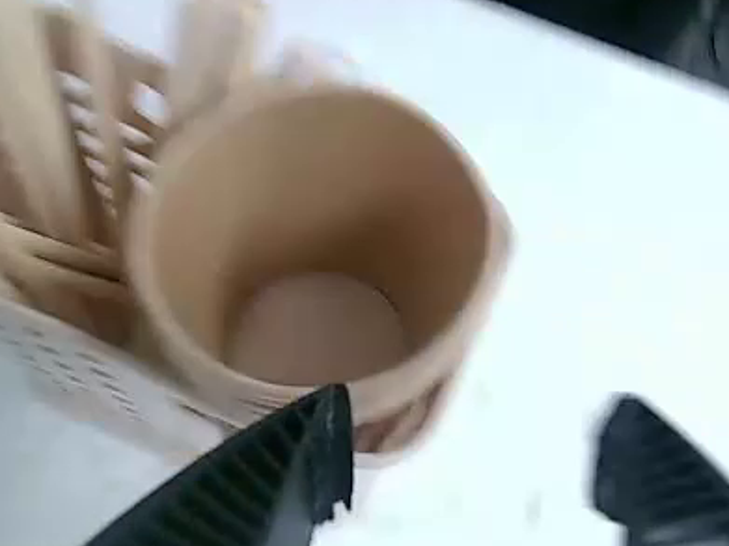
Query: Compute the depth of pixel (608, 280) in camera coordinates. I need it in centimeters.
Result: Roughly 37.0cm.
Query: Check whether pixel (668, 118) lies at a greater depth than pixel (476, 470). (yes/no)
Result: yes
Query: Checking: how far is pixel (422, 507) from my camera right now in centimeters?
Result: 32.7cm or so.
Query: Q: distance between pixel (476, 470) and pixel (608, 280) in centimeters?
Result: They're about 10.5cm apart.
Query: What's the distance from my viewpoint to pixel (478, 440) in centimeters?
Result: It's roughly 33.9cm from the lens.
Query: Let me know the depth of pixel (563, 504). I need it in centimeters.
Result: About 33.3cm.
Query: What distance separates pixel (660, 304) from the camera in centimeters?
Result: The depth is 36.8cm.
